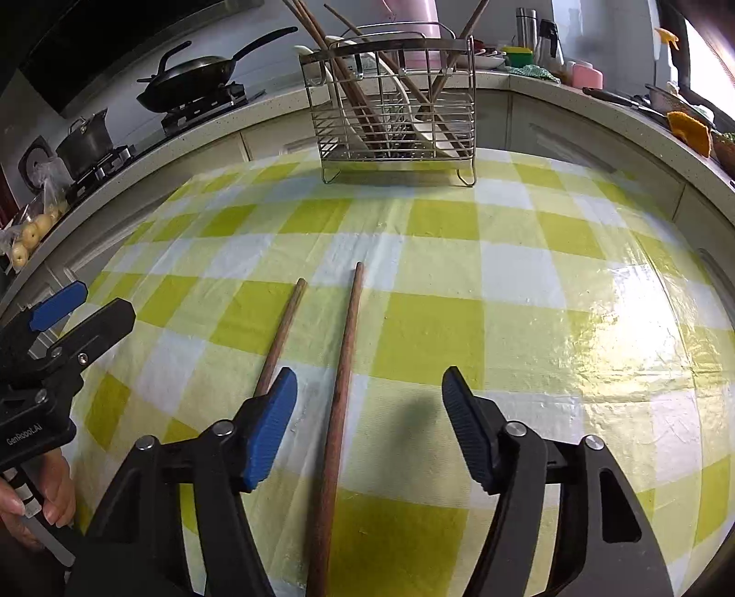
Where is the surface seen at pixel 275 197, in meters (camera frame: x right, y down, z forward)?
(-0.107, -0.120, 0.294)

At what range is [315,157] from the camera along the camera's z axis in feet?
1.190

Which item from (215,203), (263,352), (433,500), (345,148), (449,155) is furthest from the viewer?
(215,203)

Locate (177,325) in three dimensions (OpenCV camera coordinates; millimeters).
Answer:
(-150, 17, 185)

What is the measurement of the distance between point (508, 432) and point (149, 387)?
215 millimetres

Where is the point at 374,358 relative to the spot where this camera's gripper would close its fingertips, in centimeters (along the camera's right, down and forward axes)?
(0.1, -0.7, 1.8)

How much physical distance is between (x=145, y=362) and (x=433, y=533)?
0.725ft

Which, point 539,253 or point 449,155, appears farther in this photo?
point 449,155

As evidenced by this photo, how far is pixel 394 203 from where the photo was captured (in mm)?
245

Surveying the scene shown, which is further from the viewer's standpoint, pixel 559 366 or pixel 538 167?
pixel 538 167

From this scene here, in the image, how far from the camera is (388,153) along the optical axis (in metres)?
0.236

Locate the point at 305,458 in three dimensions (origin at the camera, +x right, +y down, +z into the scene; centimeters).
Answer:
(-3.0, 7.3, 11.7)

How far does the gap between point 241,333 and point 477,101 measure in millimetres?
644

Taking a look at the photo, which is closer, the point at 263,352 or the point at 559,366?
the point at 559,366

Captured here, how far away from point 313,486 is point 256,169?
1.389ft

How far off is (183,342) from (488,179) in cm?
31.7

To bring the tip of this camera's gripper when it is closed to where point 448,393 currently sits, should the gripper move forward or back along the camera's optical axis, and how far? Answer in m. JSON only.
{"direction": "back", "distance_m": 0.020}

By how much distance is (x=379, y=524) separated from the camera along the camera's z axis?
93 mm

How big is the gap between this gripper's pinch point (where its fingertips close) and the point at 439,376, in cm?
3.4

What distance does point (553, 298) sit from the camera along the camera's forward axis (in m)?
0.154

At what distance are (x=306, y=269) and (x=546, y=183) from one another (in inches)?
10.66

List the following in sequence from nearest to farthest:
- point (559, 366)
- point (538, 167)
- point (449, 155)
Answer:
point (559, 366), point (449, 155), point (538, 167)

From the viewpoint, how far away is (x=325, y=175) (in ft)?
1.004

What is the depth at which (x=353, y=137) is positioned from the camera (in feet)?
0.787

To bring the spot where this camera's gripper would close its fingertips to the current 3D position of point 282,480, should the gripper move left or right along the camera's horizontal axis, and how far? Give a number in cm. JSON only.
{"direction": "left", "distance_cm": 4.2}

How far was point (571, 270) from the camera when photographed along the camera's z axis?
16.7cm

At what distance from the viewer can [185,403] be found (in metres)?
0.140
